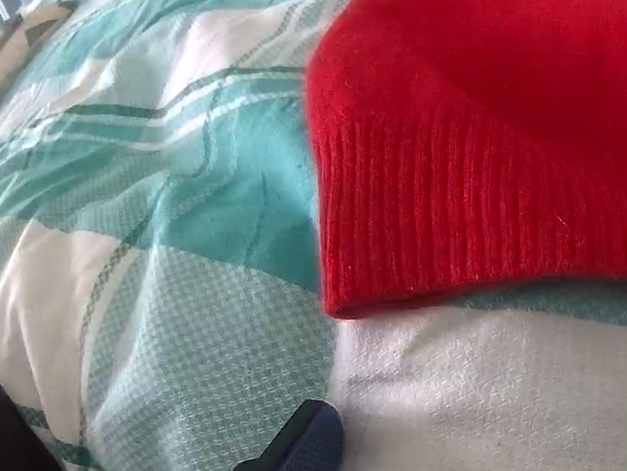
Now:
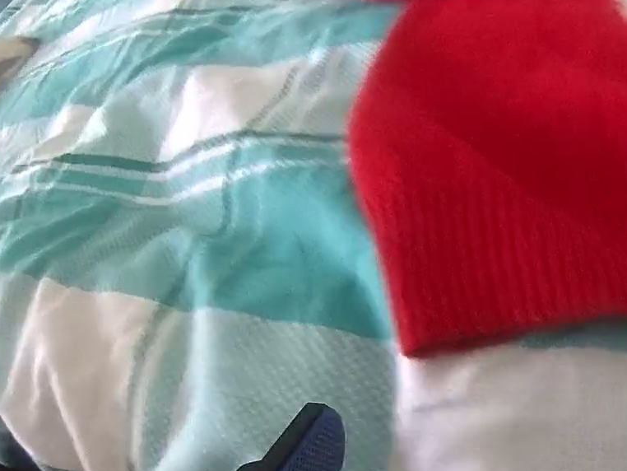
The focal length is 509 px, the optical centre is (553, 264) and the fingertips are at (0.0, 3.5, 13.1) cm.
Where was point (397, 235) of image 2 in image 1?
[336, 172]
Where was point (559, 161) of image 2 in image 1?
[543, 83]
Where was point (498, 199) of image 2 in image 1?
[453, 132]
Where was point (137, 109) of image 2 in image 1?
[144, 57]
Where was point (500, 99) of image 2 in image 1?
[492, 24]
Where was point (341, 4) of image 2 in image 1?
out of view
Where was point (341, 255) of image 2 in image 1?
[299, 195]
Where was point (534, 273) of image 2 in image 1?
[491, 218]
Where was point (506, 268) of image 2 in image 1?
[450, 213]
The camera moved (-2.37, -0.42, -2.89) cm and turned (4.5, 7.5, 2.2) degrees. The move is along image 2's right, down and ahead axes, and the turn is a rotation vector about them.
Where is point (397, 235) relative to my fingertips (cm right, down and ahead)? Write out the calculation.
Same point in image 1: (336, 172)
Lens distortion: large, but it has little effect on this depth
With the camera's turn undone = (336, 172) rotated by (-4.5, -7.5, -2.2) degrees = (252, 218)
Parallax in x = 252 − 397 = -145 px
Pixels from centre = 252 − 553 = -301 px
Depth = (focal length × move right − pixels from centre × move ahead) ÷ parallax = (509 × (-2.37) − (-301) × (-2.89)) ÷ (-145) = (-1206.33 − 869.89) ÷ (-145) = -2076.22 ÷ (-145) = 14.3 cm
Right of the camera = (x − centre x) × depth ÷ focal length = (397 − 553) × 14.3 ÷ 509 = -4.4 cm
Down from the camera = (y − centre y) × depth ÷ focal length = (235 − 264) × 14.3 ÷ 509 = -0.8 cm
Offset = (right, down, depth) − fingertips = (-4.4, -0.8, 14.3) − (0.0, 3.5, 13.1) = (-4.4, -4.3, 1.2) cm
Between the fingers? no
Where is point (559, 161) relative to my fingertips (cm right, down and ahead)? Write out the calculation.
Same point in image 1: (543, 83)
Lens distortion: small
With the camera's turn undone = (543, 83) rotated by (-4.5, -7.5, -2.2) degrees = (471, 127)
Parallax in x = 471 − 559 = -88 px
Pixels from centre = 471 − 553 = -82 px
Depth = (focal length × move right − pixels from centre × move ahead) ÷ parallax = (509 × (-2.37) − (-82) × (-2.89)) ÷ (-88) = (-1206.33 − 236.98) ÷ (-88) = -1443.31 ÷ (-88) = 16.4 cm
Right of the camera = (x − centre x) × depth ÷ focal length = (559 − 553) × 16.4 ÷ 509 = 0.2 cm
Down from the camera = (y − centre y) × depth ÷ focal length = (161 − 264) × 16.4 ÷ 509 = -3.3 cm
Offset = (right, down, depth) − fingertips = (0.2, -3.3, 16.4) − (0.0, 3.5, 13.1) = (0.2, -6.8, 3.3) cm
Between the fingers? no
